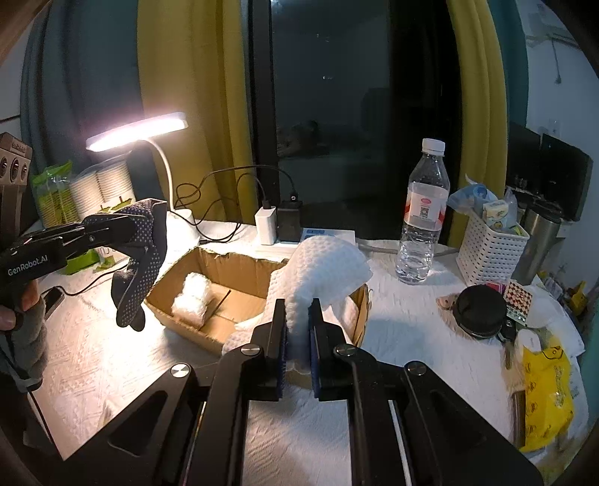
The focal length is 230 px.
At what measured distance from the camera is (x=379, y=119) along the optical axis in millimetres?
690

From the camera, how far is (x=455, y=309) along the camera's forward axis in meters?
0.26

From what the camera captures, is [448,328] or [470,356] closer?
[470,356]

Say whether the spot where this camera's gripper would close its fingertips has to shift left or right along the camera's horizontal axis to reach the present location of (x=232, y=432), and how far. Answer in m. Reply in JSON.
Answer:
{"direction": "left", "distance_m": 0.016}

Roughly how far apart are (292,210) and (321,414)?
306 mm

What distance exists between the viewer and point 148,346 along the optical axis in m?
0.25

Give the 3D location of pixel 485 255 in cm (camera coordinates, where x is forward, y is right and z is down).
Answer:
(27.4, 30.1, 1.8)

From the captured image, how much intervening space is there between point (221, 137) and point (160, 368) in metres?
0.56

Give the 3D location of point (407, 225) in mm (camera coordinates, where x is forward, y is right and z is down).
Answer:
(305, 162, -27)

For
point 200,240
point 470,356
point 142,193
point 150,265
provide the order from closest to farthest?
point 150,265
point 470,356
point 200,240
point 142,193

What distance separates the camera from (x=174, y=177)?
53.2 centimetres

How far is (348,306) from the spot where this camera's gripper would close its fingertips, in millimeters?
152

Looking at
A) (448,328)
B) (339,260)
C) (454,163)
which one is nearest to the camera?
(339,260)

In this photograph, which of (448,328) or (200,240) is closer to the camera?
(448,328)

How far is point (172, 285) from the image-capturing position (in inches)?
11.72

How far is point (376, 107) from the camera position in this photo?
668 mm

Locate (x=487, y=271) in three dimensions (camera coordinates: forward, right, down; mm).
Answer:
(282, 317, 44)

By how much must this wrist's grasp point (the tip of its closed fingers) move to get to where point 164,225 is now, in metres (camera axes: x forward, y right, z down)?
(0.058, -0.121, -0.054)

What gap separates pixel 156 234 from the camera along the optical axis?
6.98 inches

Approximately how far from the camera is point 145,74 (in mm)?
371

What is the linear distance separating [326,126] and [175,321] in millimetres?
732

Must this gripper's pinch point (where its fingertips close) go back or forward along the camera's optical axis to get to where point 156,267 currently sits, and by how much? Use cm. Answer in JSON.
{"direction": "forward", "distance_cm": 4.8}

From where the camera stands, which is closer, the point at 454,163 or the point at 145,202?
the point at 145,202

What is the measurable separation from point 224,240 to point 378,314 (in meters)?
0.34

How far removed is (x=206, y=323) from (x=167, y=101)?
50.5 centimetres

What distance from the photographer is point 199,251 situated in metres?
0.34

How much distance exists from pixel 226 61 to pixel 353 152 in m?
0.53
